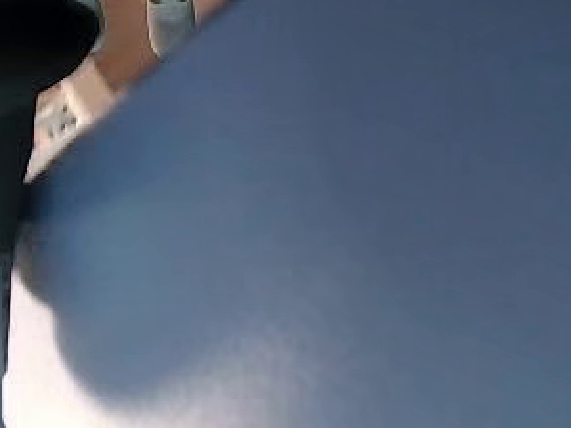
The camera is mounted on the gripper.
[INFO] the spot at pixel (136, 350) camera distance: 7.6 centimetres
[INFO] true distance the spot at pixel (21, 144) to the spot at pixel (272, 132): 2.9 centimetres
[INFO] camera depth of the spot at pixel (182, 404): 7.1 centimetres
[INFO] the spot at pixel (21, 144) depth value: 6.4 centimetres
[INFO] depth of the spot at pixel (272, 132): 6.0 centimetres
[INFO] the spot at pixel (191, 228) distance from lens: 7.0 centimetres
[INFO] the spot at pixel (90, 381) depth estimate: 8.2 centimetres
